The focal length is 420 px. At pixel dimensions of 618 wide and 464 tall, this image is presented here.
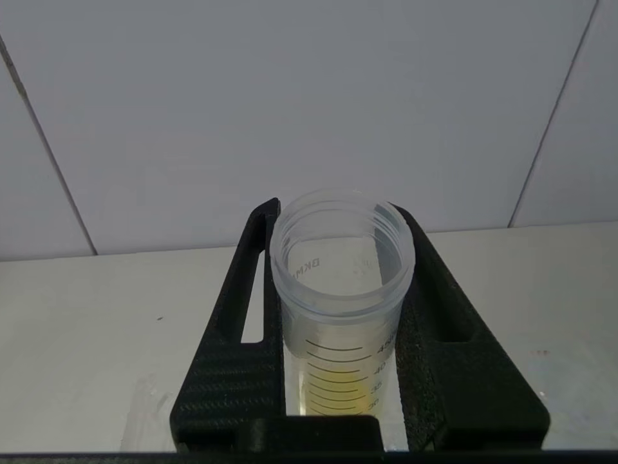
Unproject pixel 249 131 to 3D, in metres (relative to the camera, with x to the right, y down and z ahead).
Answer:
(-0.046, -0.078, 0.320)

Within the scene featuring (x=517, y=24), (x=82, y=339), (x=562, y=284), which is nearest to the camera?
(x=517, y=24)

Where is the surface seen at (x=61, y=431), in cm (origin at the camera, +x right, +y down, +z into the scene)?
(-15.9, 12.8, 26.1)

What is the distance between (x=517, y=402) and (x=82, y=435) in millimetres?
281

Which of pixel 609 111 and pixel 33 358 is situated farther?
pixel 609 111

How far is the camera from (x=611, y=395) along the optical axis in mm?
282

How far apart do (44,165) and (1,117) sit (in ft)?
0.15

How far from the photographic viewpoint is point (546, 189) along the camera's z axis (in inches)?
15.15

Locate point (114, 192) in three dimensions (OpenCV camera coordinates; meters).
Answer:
(-0.164, -0.033, 0.344)

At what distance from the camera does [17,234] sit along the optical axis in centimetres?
36.4

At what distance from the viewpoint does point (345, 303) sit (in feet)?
0.28

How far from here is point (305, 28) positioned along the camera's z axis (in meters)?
0.28

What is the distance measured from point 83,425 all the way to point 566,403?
1.041 feet

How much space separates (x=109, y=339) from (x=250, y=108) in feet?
0.68

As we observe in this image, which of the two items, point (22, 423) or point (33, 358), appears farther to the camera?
point (33, 358)

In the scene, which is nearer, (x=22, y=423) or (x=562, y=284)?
(x=22, y=423)

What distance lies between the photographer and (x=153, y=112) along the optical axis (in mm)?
303

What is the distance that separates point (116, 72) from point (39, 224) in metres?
0.17

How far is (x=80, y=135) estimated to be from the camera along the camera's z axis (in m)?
0.31

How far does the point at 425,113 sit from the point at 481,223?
13.9cm

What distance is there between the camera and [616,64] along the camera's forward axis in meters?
0.31

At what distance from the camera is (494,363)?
2.86 inches

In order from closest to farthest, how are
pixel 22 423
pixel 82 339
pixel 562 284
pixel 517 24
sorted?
pixel 22 423
pixel 517 24
pixel 82 339
pixel 562 284
